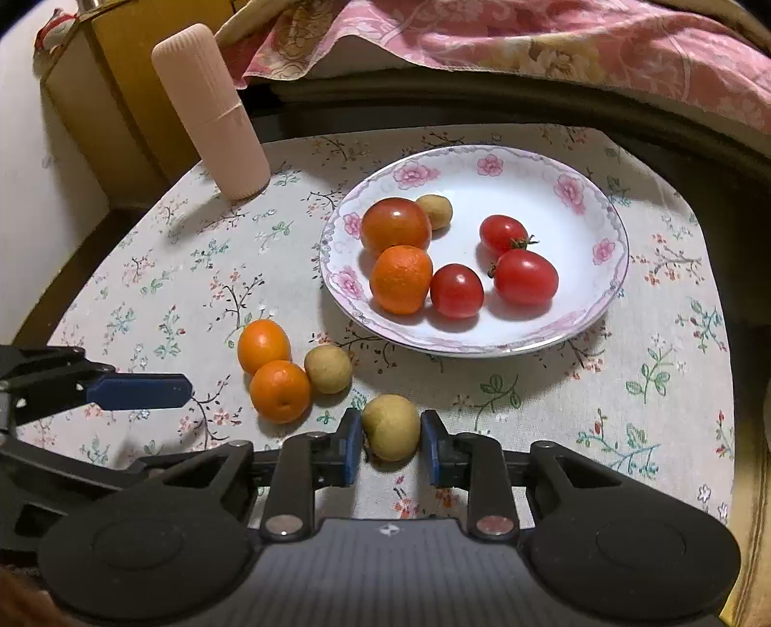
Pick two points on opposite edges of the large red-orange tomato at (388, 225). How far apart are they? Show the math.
Physical span: about 4.0 cm
Endpoints: (359, 229), (429, 221)
Span in pixels = sqrt((429 - 359)^2 + (229 - 221)^2) = 70 px
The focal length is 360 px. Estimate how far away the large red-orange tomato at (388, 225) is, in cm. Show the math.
Distance from the camera = focal length * physical span / span in pixels = 360 * 4.0 / 70 = 20.6 cm
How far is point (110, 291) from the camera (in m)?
0.287
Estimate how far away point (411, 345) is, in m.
0.153
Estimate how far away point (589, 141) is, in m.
0.209
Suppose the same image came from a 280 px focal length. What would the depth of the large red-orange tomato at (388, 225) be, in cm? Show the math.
Distance from the camera = focal length * physical span / span in pixels = 280 * 4.0 / 70 = 16.0 cm
